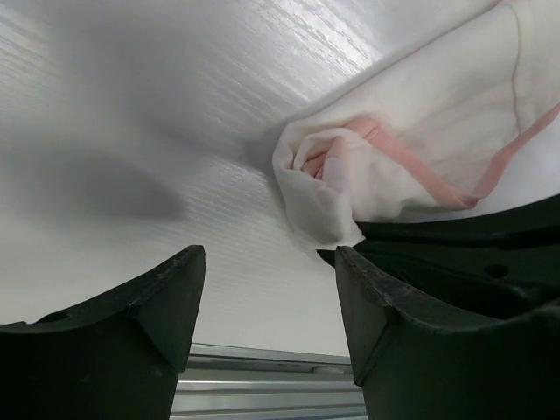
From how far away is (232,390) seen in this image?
268 mm

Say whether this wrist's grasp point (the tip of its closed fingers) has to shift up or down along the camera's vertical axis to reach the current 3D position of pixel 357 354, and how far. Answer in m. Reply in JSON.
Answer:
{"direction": "down", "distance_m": 0.030}

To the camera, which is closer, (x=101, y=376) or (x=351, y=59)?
(x=101, y=376)

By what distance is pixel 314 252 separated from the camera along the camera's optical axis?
20.8 cm

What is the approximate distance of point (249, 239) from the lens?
0.602 feet

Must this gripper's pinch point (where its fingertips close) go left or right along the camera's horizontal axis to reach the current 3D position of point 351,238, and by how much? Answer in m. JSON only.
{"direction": "right", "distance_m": 0.039}

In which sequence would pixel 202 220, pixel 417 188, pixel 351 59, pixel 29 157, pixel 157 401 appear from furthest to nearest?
1. pixel 417 188
2. pixel 202 220
3. pixel 351 59
4. pixel 29 157
5. pixel 157 401

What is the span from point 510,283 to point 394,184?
0.070 metres

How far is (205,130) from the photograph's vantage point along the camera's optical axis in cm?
14.0

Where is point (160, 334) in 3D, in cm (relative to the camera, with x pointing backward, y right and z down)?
(-9.8, -3.5, 3.5)

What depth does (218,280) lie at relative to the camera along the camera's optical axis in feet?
0.637

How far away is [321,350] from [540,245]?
0.188m

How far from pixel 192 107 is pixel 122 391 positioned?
0.099 m

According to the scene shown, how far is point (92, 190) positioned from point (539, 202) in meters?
0.199

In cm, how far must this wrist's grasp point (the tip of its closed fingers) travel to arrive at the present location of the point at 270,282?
6.6

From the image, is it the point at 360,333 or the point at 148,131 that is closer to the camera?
the point at 360,333

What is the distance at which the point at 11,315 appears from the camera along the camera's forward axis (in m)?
0.161

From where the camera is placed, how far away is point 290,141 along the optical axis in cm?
15.4

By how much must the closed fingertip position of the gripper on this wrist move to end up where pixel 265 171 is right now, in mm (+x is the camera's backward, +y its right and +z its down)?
(-12, -2, -37)

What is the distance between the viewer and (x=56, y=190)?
0.133 metres

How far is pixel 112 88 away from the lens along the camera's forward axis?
0.120 metres

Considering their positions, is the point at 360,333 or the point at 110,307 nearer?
the point at 110,307

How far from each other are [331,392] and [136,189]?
0.949ft

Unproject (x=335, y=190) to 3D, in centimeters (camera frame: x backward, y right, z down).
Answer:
(-13.8, 2.1, -1.0)

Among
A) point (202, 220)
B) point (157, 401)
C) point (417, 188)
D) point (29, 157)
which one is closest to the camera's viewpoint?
point (157, 401)

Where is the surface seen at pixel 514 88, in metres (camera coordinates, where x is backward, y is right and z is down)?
(-0.185, 0.126, -0.069)
